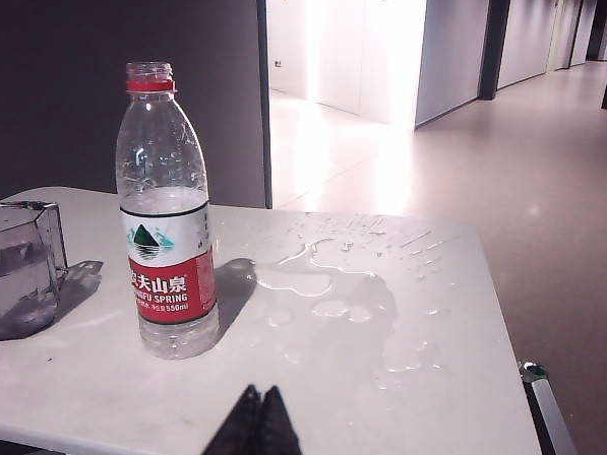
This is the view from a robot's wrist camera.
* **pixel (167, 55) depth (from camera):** 1.95 m
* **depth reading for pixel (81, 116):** 1.63 m
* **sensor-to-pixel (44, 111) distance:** 1.50 m
